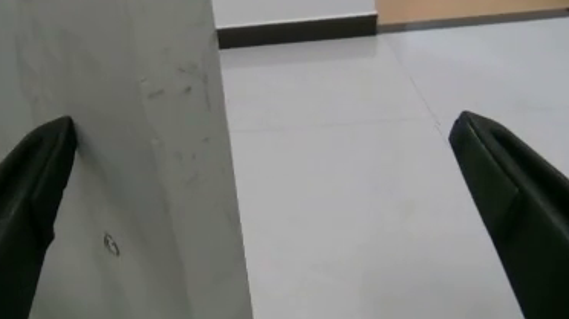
Query: Where along the depth axis is the spot at pixel (568, 199), counting from the camera (m)? Use a full sentence.
Result: From the lens, the spot at pixel (568, 199) is about 0.10 m away.
Query: Where along the depth axis is the spot at pixel (325, 54), counting from the camera (m)? Use a full sentence.
Result: From the lens, the spot at pixel (325, 54) is about 1.68 m away.
Query: Where along the depth axis is the spot at pixel (35, 202), counting from the camera (m)? Use a full sentence.
Result: From the lens, the spot at pixel (35, 202) is about 0.10 m away.
Query: Where along the depth axis is the spot at pixel (381, 176), counting from the camera (m)? Use a full sentence.
Result: From the lens, the spot at pixel (381, 176) is about 1.13 m away.
Query: Where along the depth axis is the spot at pixel (409, 142), counting from the camera (m)? Use a full sentence.
Result: From the lens, the spot at pixel (409, 142) is about 1.28 m away.
Query: Where along the depth axis is the spot at pixel (352, 46), counting from the camera (m)? Use a full sentence.
Result: From the lens, the spot at pixel (352, 46) is about 1.74 m away.
Query: How far is it from the spot at pixel (352, 46) over to the spot at pixel (409, 142) (m)? Use a full sentence.
Result: The distance separating the spot at pixel (352, 46) and the spot at pixel (409, 142) is roughly 0.58 m.
